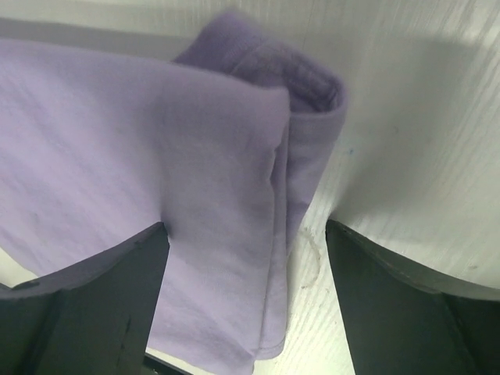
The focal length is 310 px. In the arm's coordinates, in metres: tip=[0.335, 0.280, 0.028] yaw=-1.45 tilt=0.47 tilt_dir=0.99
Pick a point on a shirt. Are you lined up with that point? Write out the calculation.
Shirt: pixel (157, 157)
Spot straight below the gripper: (246, 224)
Gap right in the picture ≈ -0.044 m
Gap up in the picture ≈ 0.029 m
Picture right, in the arm's axes = (cos(yaw), sin(yaw)) = (cos(-1.45), sin(-1.45)) = (0.121, -0.993)
Picture up, in the arm's axes = (-sin(yaw), cos(yaw)) = (0.993, 0.121)
Move = gap right * picture right + gap up * picture up = -0.044 * (0.121, -0.993) + 0.029 * (0.993, 0.121) = (0.023, 0.047) m
New position = tip + move = (0.335, 0.280) + (0.023, 0.047) = (0.358, 0.327) m
Distance to move = sqrt(0.023^2 + 0.047^2) = 0.052 m
Lined up (within 0.02 m)? 0.052 >= 0.02, so no
